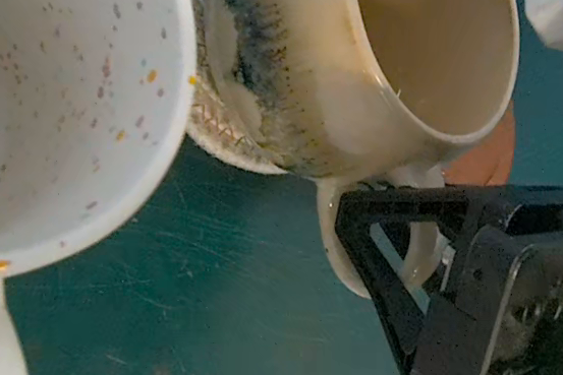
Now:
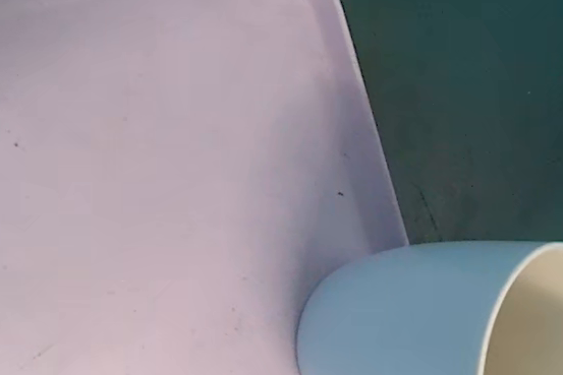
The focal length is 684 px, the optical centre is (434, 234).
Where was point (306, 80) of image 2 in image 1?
out of view
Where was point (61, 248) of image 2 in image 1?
out of view
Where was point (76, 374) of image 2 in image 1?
out of view
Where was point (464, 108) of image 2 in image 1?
out of view
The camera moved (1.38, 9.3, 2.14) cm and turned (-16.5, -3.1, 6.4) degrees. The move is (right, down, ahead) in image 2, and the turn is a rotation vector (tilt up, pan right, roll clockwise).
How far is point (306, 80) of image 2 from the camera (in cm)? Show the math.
In image 1: out of view, so can't triangulate
Depth ~ 27.1 cm
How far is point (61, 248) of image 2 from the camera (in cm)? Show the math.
In image 1: out of view, so can't triangulate
Depth ~ 20.7 cm
